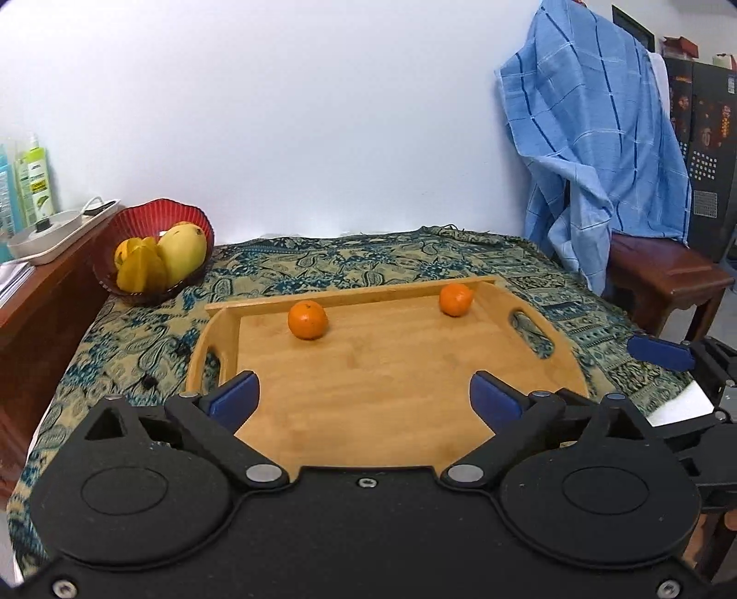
When pixel <482, 453> and pixel <363, 419> are compared by distance to the camera, the closer is pixel <482, 453>.
Pixel <385, 258> appears at a camera distance of 569 mm.
From the viewpoint of this photo, pixel <350, 372> is 322 mm away.
Pixel <560, 271> is at a depth of 558 mm.
The range from the camera to pixel <191, 102> is 546 mm.
